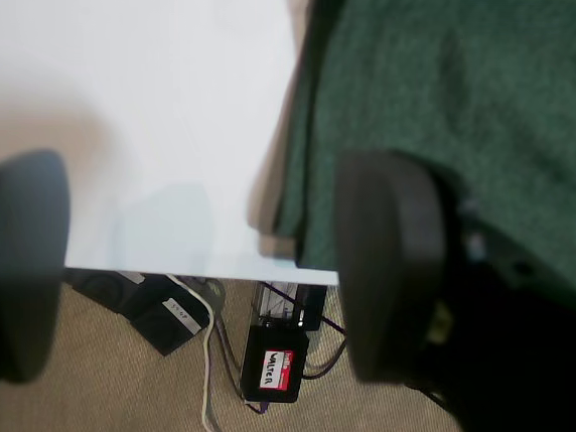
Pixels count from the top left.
1. Is the surface at (520, 26) at less than 10 centimeters from the camera?
no
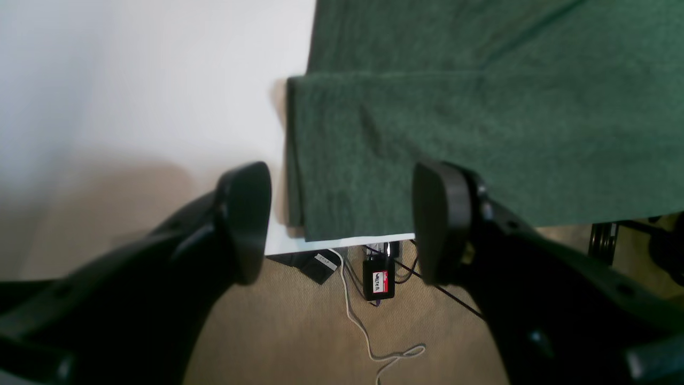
2. Is the surface at (106, 243) at less than 30 centimeters from the camera?
yes
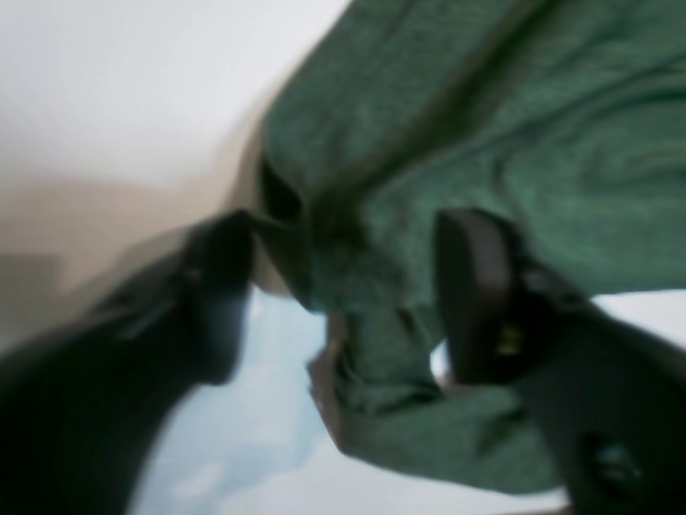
3. Is the surface at (86, 186) at less than 30 centimeters from the camera?
yes
